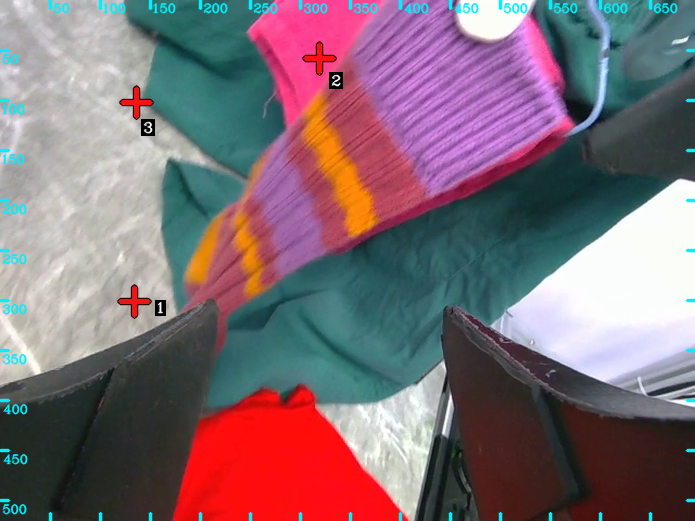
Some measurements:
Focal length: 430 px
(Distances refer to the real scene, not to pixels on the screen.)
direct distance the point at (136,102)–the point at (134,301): 254 millimeters
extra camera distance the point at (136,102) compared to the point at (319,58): 106 millimeters
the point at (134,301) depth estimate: 355 millimeters
